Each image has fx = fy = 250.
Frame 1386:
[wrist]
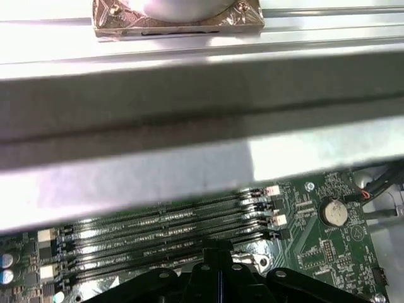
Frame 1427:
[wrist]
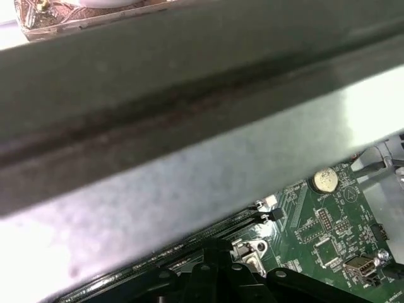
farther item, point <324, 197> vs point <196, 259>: Point <324, 197>
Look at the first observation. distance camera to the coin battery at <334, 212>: 19.5 cm
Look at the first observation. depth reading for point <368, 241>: 20.3 cm
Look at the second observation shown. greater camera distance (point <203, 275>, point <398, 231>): Point <398, 231>
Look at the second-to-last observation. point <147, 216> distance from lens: 17.4 cm
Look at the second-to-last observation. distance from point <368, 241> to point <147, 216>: 17.9 cm
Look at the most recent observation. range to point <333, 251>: 18.4 cm
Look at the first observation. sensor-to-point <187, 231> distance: 17.7 cm
